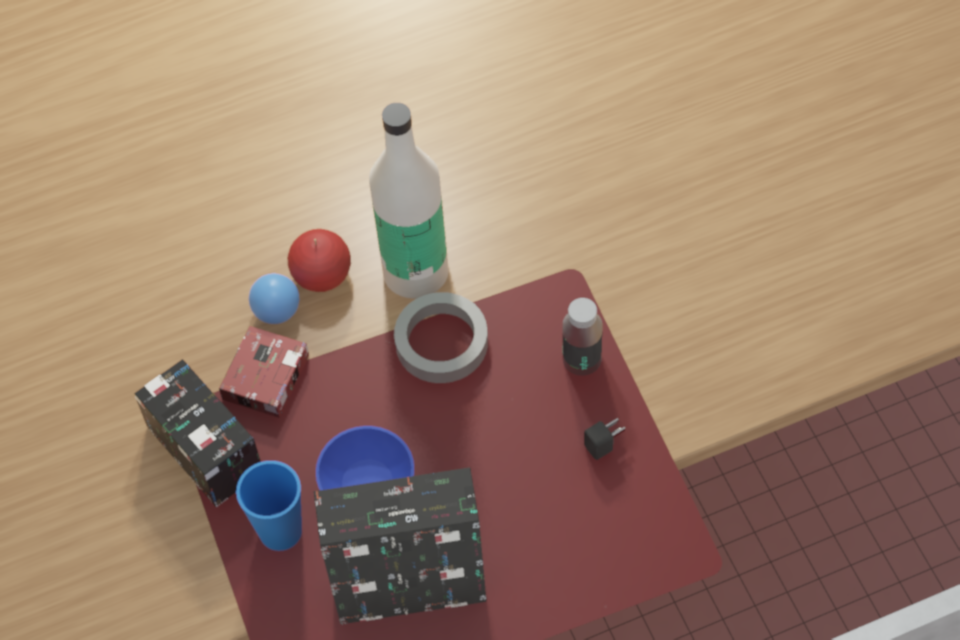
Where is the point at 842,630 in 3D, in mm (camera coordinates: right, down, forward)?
(503, 431, 2786)

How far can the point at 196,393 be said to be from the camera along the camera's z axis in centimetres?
214.5

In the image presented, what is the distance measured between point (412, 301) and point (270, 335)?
16.3 cm

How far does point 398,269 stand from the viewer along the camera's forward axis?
2.240 m

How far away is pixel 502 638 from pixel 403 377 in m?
0.328

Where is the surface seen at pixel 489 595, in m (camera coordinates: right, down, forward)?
(0.010, 0.288, 2.100)

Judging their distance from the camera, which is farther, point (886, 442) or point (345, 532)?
point (886, 442)

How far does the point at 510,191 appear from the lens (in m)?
2.358

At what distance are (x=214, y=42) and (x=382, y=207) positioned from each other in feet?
1.537

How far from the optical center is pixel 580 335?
85.02 inches

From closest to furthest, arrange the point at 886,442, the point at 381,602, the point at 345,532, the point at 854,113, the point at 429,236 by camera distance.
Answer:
the point at 345,532
the point at 381,602
the point at 429,236
the point at 854,113
the point at 886,442

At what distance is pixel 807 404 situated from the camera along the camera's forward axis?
220.0cm

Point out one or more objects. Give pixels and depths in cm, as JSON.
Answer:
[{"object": "bowl", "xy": [363, 458], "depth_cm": 218.1}]

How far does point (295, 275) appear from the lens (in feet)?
7.417

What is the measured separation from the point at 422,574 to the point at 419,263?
0.383 meters

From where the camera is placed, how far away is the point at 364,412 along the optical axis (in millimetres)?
2215

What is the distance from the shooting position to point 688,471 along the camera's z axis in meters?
2.918

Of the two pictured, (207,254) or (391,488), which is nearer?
(391,488)
